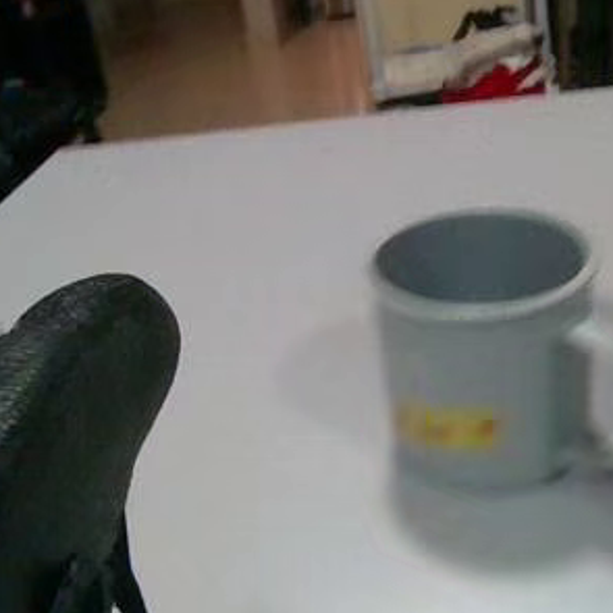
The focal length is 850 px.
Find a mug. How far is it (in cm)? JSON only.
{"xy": [491, 331], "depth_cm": 27.4}
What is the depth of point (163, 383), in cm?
9.7
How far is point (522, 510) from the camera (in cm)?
29.3
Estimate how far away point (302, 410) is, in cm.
35.7
